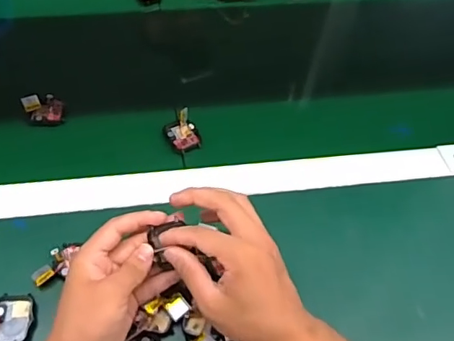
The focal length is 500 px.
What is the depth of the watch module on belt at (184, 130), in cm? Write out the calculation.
Opposite edges: (178, 110), (196, 148)
Physical span ≈ 5.1 cm
Apparent span = √((196 − 178)² + (148 − 110)²) = 42 px
Distance = focal length × physical span ÷ apparent span = 500 × 5.1 ÷ 42 = 60.7 cm
